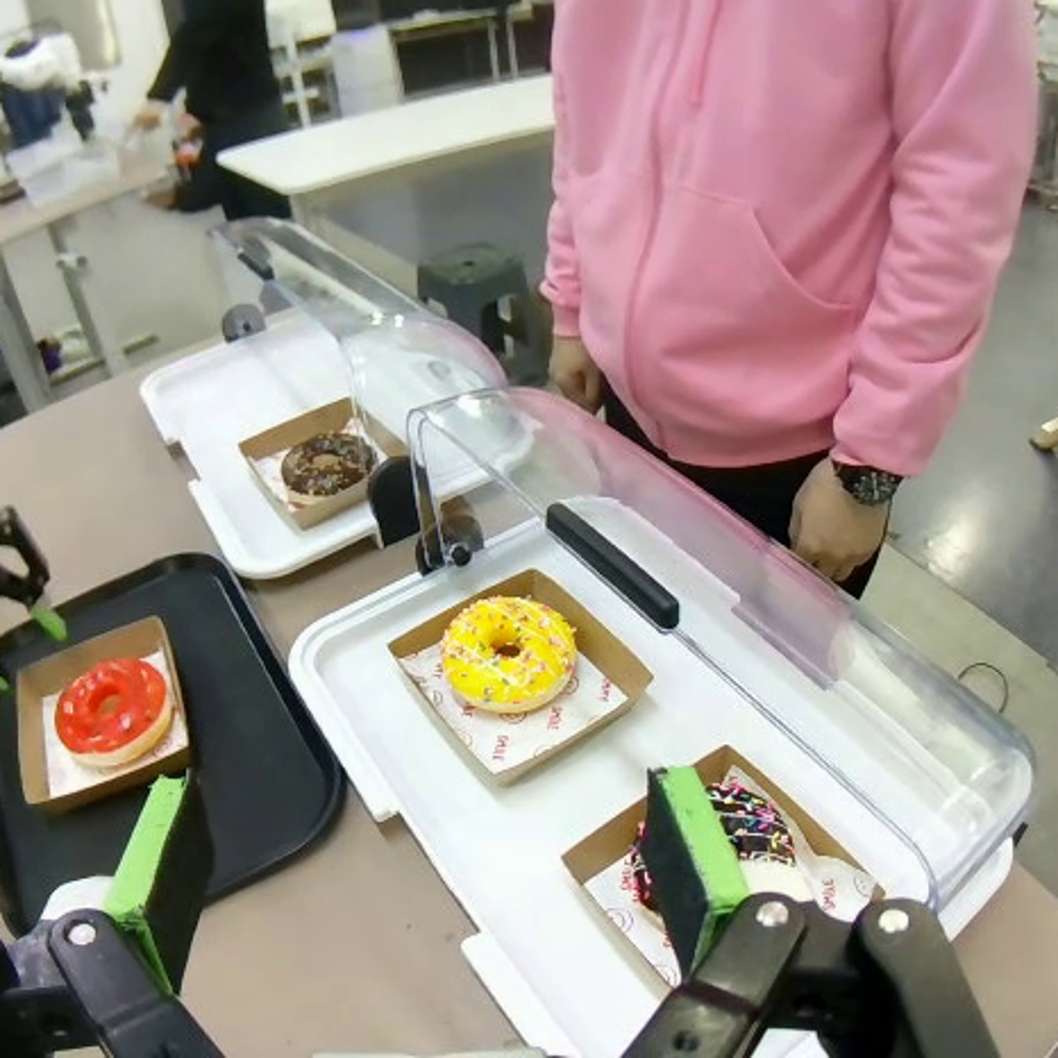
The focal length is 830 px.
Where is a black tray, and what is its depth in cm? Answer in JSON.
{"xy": [273, 779], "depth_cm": 53.8}
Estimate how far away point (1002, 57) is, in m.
0.353
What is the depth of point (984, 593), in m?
1.591
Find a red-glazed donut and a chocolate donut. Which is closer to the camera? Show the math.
Red-glazed donut: at (116, 711), depth ≈ 56.5 cm
Chocolate donut: at (323, 466), depth ≈ 74.2 cm
Comparison: 56.5 < 74.2
Closer: red-glazed donut
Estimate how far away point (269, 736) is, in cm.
56.5
